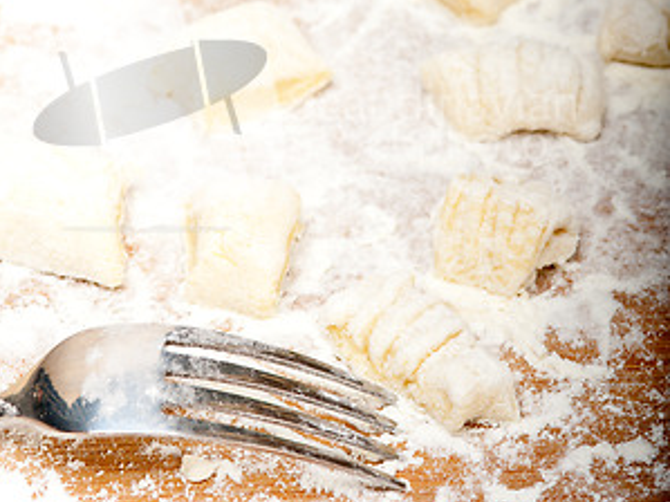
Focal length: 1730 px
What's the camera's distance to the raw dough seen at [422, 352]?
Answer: 29.1 centimetres
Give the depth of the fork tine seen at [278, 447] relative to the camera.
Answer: 27.9 centimetres
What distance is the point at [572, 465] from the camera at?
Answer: 29.0 centimetres
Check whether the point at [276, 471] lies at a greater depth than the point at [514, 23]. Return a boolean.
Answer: false
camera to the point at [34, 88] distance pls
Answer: 34.4 centimetres
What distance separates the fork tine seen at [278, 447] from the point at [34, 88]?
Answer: 10.0 centimetres
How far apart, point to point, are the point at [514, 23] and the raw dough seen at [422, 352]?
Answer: 9.2 centimetres
